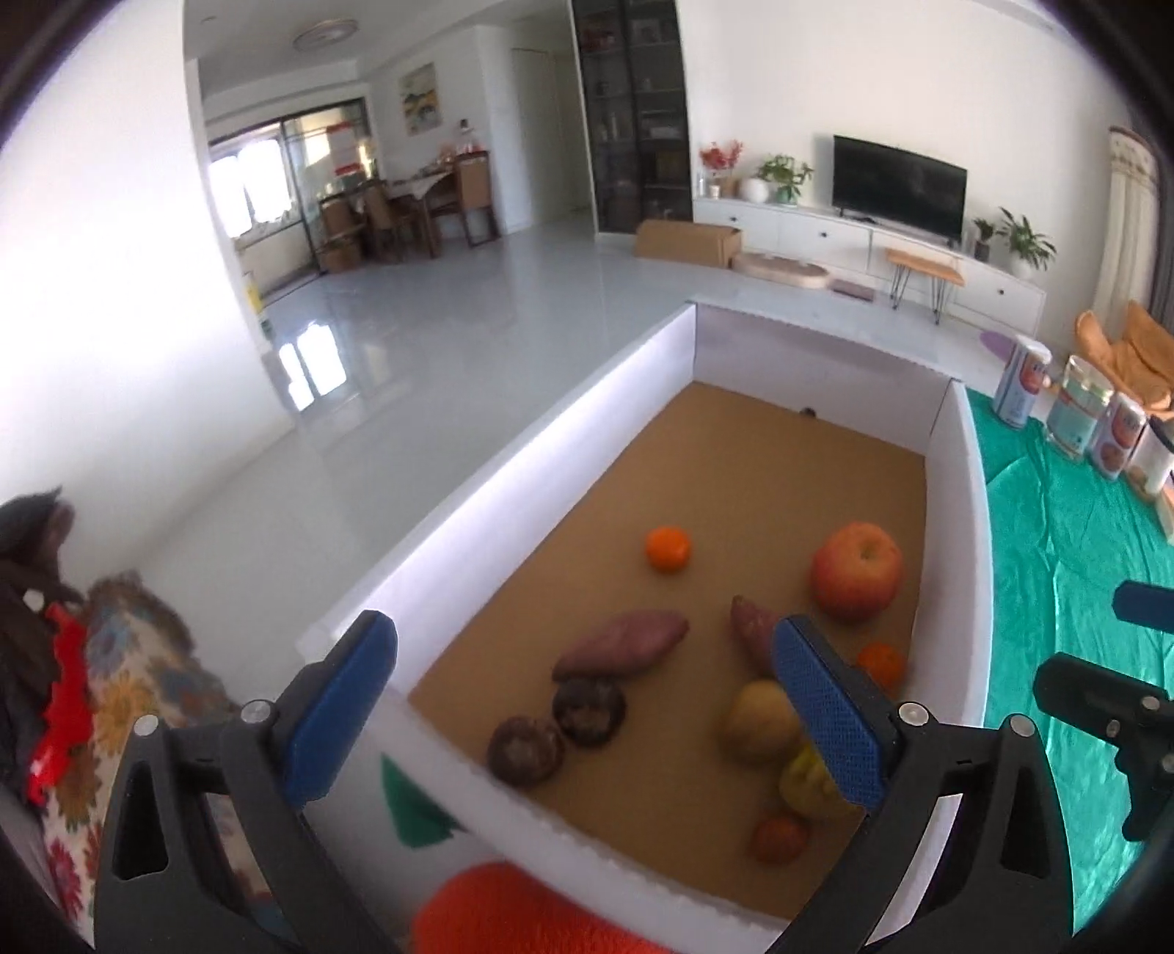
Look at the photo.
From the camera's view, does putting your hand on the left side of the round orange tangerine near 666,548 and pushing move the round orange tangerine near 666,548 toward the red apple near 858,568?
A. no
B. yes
B.
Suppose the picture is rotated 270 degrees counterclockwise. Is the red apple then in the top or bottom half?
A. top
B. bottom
B.
